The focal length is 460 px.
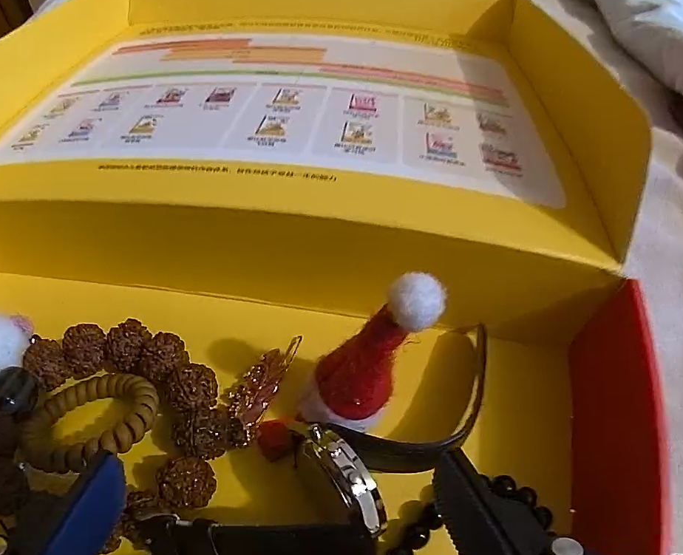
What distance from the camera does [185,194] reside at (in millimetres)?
158

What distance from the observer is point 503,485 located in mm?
142

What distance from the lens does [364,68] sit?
246 millimetres

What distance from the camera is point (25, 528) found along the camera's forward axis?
60 millimetres

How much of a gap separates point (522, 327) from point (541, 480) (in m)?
0.06

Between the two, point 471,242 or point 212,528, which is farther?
point 471,242

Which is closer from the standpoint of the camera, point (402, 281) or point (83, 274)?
point (402, 281)

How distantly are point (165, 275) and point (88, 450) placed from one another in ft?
0.28

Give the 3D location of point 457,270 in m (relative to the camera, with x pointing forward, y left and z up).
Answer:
(0.162, -0.042, 0.003)

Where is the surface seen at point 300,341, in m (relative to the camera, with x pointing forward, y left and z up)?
(0.180, 0.016, -0.025)

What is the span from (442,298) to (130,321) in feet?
0.39

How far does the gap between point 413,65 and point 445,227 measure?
0.15 m

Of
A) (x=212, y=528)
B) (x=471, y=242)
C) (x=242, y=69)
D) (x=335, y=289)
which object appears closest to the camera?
(x=212, y=528)

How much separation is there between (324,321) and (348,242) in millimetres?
42

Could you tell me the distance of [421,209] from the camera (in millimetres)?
158

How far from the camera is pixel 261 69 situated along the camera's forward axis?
240mm

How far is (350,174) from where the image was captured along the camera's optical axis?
169 mm

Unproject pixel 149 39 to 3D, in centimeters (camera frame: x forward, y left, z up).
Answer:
(29.7, 13.9, 18.9)

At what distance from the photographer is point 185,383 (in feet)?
0.48

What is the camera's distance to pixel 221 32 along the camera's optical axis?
29.9 cm

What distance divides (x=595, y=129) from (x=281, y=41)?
0.20 meters

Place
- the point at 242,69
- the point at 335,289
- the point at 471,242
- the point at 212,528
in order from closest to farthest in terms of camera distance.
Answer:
the point at 212,528 < the point at 471,242 < the point at 335,289 < the point at 242,69

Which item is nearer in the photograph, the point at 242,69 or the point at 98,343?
the point at 98,343
